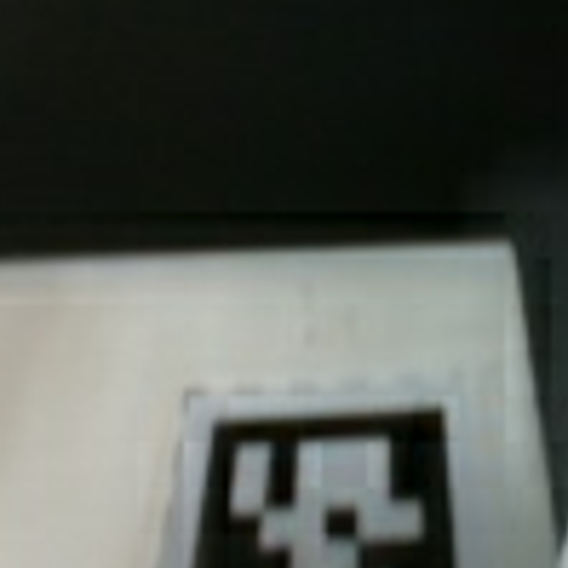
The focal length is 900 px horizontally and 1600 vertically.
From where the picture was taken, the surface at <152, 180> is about 10.4 cm away.
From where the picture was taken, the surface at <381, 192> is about 10.1 cm away.
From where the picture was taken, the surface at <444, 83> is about 9.6 cm away.
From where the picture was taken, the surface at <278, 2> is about 9.6 cm away.
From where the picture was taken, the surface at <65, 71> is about 10.2 cm away.
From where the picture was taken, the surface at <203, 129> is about 10.2 cm away.
